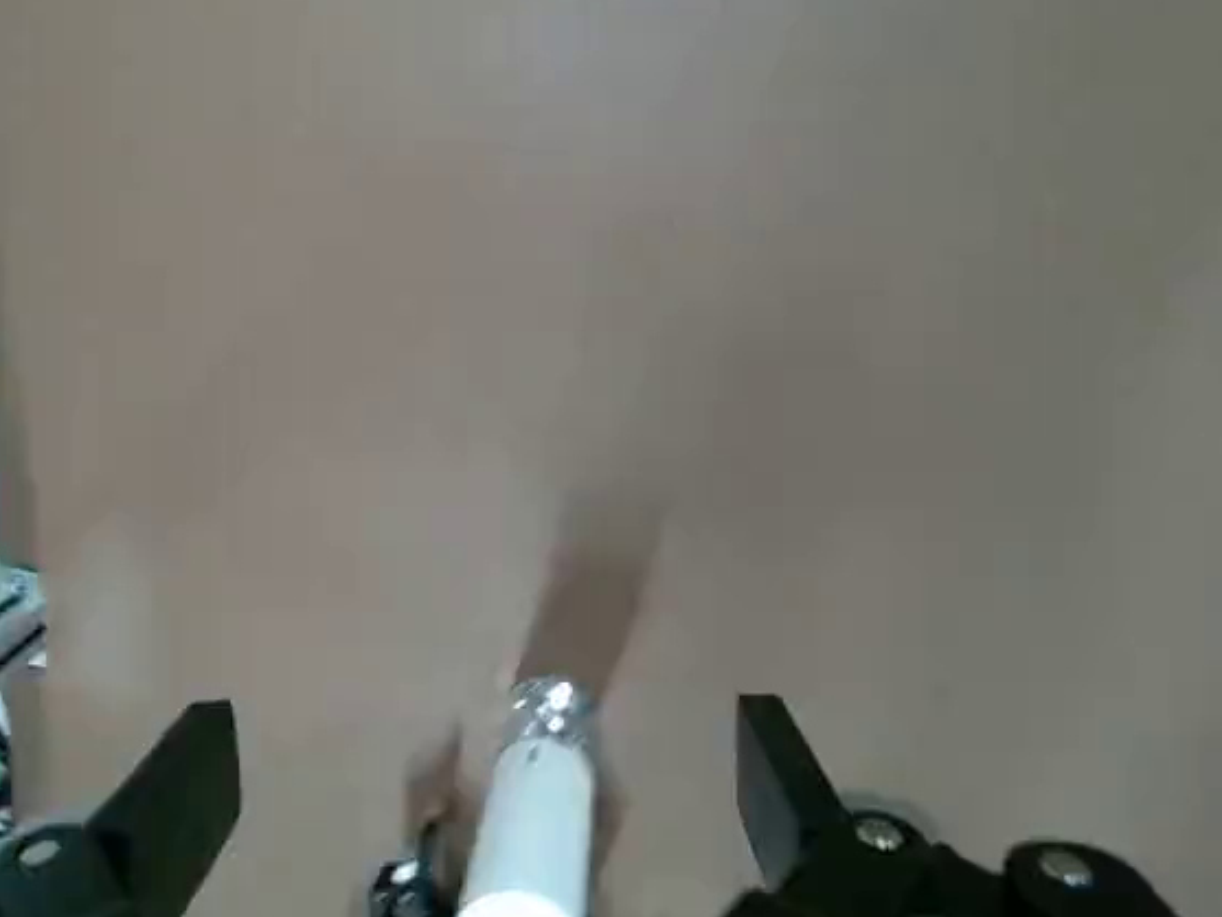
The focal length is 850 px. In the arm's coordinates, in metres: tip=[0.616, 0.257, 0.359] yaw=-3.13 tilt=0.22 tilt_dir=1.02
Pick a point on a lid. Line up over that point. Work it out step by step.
Lid: at (536, 858)
Where the gripper would land: (599, 321)
Gap right in the picture ≈ -0.019 m
Gap up in the picture ≈ -0.236 m
Picture right, in the arm's axes = (cos(yaw), sin(yaw)) = (cos(-3.13), sin(-3.13)) = (-1.000, -0.012)
Picture up, in the arm's axes = (-sin(yaw), cos(yaw)) = (0.012, -1.000)
Move = gap right × picture right + gap up × picture up = -0.019 × (-1.000, -0.012) + (-0.236) × (0.012, -1.000) = (0.016, 0.236) m
Target = tip + move = (0.616, 0.257) + (0.016, 0.236) = (0.632, 0.493) m
Distance to move = √(0.016² + 0.236²) = 0.237 m
Lined up to begin with (within 0.02 m)? 0.237 ≥ 0.02, so no
